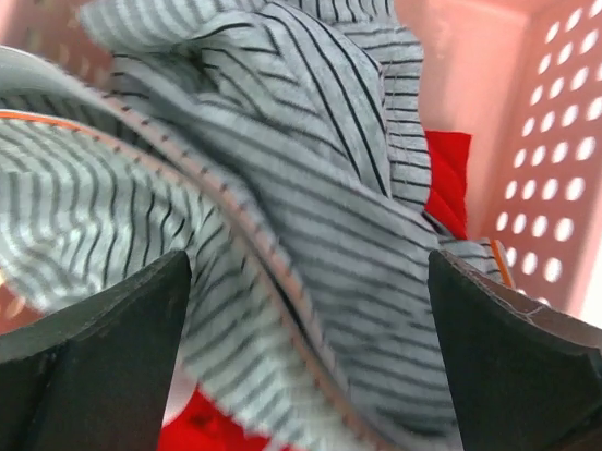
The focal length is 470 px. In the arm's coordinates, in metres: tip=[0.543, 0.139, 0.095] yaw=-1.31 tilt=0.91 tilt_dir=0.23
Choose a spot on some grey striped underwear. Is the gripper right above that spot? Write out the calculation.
Grey striped underwear: at (242, 160)
Going straight down, the gripper lands at: (307, 259)
Gap right in the image ≈ -0.020 m
Gap up in the image ≈ 0.031 m
Image right, in the arm's axes = (cos(yaw), sin(yaw)) = (cos(-1.31), sin(-1.31)) = (0.258, -0.966)
Image up, in the arm's axes = (-sin(yaw), cos(yaw)) = (0.966, 0.258)
Move = gap right · image right + gap up · image up = -0.020 · (0.258, -0.966) + 0.031 · (0.966, 0.258) = (0.025, 0.027) m
New position = tip + move = (0.543, 0.139) + (0.025, 0.027) = (0.568, 0.166) m
Distance to move = √(0.025² + 0.027²) = 0.037 m
Lined up (within 0.02 m)? 0.037 ≥ 0.02, so no
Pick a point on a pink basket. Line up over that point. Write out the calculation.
Pink basket: at (528, 14)
Going straight down, the gripper lands at: (307, 259)
Gap right in the image ≈ 0.110 m
Gap up in the image ≈ 0.113 m
Image right, in the arm's axes = (cos(yaw), sin(yaw)) = (cos(-1.31), sin(-1.31)) = (0.258, -0.966)
Image up, in the arm's axes = (-sin(yaw), cos(yaw)) = (0.966, 0.258)
Move = gap right · image right + gap up · image up = 0.110 · (0.258, -0.966) + 0.113 · (0.966, 0.258) = (0.138, -0.077) m
New position = tip + move = (0.543, 0.139) + (0.138, -0.077) = (0.681, 0.062) m
Distance to move = √(0.138² + (-0.077)²) = 0.158 m
Lined up already (within 0.02 m)? 0.158 ≥ 0.02, so no
